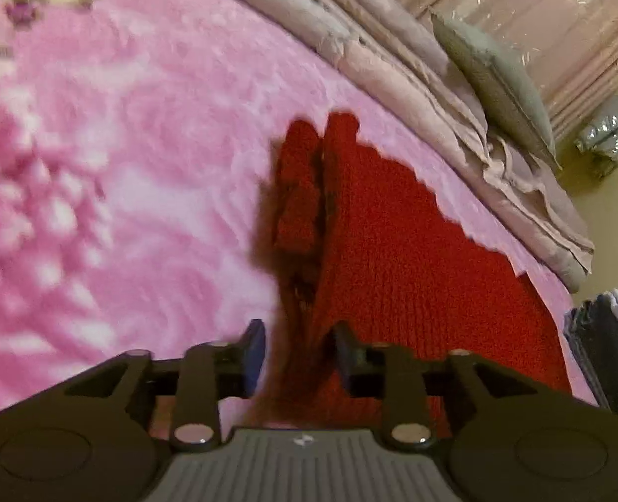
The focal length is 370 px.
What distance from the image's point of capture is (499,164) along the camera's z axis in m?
0.78

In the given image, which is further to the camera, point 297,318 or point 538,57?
point 538,57

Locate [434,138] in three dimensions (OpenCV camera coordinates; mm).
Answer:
(264, -235, 724)

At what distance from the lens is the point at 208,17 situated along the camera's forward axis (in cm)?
42.3

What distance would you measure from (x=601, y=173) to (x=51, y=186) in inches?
104.41

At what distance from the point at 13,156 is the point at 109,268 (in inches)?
3.15

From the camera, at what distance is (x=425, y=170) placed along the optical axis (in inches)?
24.97

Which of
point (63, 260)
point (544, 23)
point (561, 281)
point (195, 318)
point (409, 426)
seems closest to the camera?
point (409, 426)

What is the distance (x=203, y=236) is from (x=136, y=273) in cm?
4.9

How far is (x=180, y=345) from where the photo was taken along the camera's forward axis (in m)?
0.15

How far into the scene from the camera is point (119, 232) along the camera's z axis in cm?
16.0

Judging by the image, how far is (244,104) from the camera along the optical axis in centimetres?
32.6

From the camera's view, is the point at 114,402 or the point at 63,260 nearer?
the point at 114,402

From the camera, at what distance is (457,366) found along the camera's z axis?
0.284ft

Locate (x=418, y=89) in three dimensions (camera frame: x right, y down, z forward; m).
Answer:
(0.224, -0.326, 0.678)

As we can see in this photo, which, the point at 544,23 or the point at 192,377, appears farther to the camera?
the point at 544,23

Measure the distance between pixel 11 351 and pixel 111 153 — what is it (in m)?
0.13

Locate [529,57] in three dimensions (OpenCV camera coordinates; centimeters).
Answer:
(123.1, -105.6, 157.8)

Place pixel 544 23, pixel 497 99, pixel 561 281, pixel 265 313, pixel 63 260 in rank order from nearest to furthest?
pixel 63 260
pixel 265 313
pixel 497 99
pixel 561 281
pixel 544 23

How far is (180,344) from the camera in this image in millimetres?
150

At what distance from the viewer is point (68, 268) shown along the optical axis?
13.2 centimetres

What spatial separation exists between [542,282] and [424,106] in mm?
590

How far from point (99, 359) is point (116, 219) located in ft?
0.24
